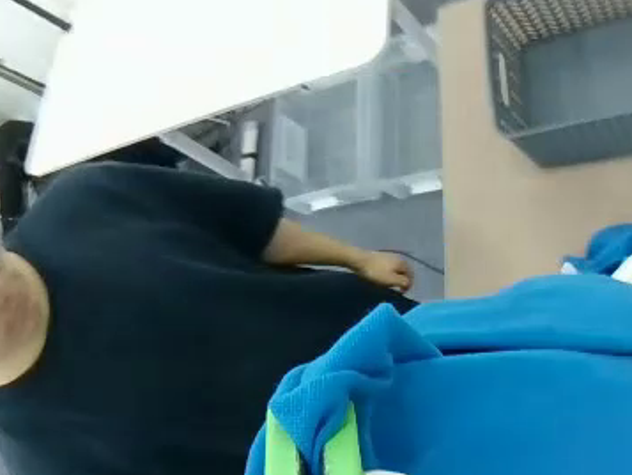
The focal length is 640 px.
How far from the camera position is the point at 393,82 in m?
2.141

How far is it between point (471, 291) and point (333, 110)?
5.083 ft

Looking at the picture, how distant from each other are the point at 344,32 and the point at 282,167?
43.41 inches

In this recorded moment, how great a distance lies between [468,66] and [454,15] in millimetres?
117

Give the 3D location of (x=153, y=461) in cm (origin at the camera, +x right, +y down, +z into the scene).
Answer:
(-17.5, 23.9, 64.2)

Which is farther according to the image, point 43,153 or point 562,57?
point 43,153

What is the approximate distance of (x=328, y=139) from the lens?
2.300 m

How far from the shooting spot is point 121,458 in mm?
626

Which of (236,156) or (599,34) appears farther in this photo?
(236,156)

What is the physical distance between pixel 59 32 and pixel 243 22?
1663mm

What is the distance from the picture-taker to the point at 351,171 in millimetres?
2189

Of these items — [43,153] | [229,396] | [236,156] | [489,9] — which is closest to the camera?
[229,396]

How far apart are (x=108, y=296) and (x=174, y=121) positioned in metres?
0.868

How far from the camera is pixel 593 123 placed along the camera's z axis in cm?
76.2

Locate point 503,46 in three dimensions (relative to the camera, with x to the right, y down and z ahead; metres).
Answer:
(0.284, -0.290, 0.916)

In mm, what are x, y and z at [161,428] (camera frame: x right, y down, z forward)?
(-167, 205, 658)

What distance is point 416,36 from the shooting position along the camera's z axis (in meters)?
1.370

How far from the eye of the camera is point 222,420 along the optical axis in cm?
70.3

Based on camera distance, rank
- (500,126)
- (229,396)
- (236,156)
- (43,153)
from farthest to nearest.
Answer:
(236,156) > (43,153) > (500,126) > (229,396)

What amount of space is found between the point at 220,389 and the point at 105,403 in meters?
0.136

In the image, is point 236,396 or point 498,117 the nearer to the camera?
point 236,396

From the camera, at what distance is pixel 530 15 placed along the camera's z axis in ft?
2.945

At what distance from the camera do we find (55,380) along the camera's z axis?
2.002 feet
